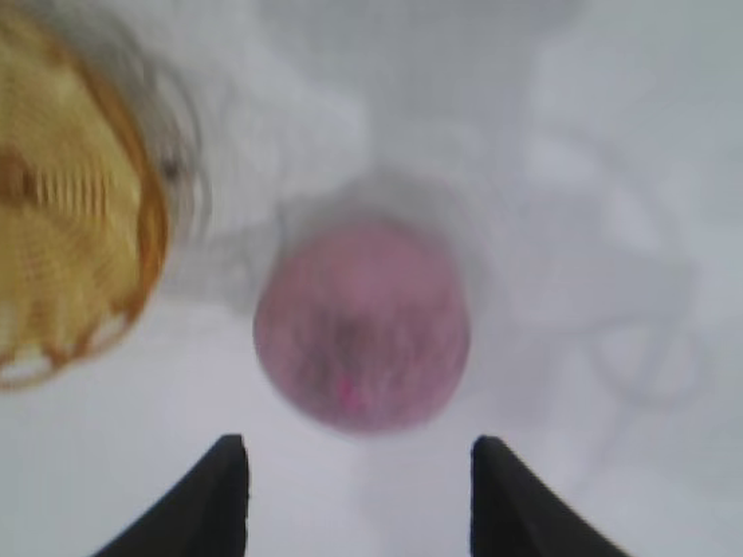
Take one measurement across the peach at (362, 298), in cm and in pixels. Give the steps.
Physical size ~ 6.6 cm
Edge pixels: (362, 219), (362, 432)
Size in the image = 432 - 219 = 213 px
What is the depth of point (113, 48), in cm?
20.1
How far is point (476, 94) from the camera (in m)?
0.197
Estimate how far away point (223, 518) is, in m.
0.101
